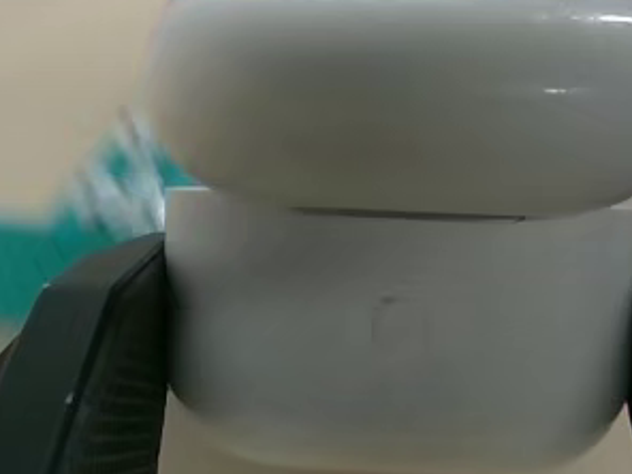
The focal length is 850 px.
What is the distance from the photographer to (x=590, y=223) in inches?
3.25

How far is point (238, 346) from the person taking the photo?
8.6 centimetres

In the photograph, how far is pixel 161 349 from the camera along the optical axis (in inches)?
3.56

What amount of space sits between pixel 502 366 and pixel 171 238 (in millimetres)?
37

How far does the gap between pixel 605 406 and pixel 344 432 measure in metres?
0.03

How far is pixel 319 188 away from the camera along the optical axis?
7.9cm

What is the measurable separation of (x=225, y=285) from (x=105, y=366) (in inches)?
0.70

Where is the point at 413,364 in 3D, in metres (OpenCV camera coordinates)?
(0.010, 0.012, 0.083)

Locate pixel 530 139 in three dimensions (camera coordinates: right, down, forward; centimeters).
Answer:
(1.9, -0.9, 7.4)

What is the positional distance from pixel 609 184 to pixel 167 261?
47 mm

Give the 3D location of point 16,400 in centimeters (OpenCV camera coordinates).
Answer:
(-2.4, 1.3, 6.7)

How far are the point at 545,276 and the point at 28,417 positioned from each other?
0.05 meters

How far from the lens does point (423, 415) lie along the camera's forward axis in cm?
8.3

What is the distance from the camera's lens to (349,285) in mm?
83

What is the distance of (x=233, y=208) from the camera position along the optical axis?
0.09 metres

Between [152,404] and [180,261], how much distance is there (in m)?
0.01

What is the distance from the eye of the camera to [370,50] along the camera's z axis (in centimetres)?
7.3

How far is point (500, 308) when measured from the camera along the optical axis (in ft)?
0.27
